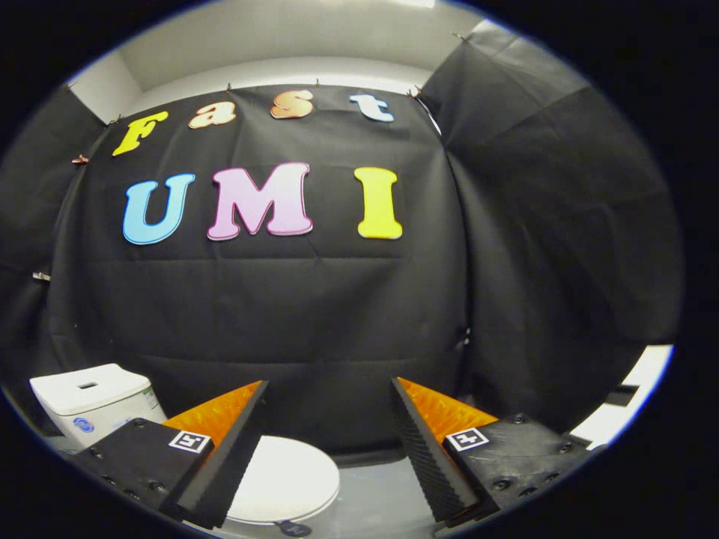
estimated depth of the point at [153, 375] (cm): 53
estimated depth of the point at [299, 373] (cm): 66
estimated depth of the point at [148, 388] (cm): 40
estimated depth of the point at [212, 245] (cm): 66
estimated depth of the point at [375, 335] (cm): 72
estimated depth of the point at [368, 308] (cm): 73
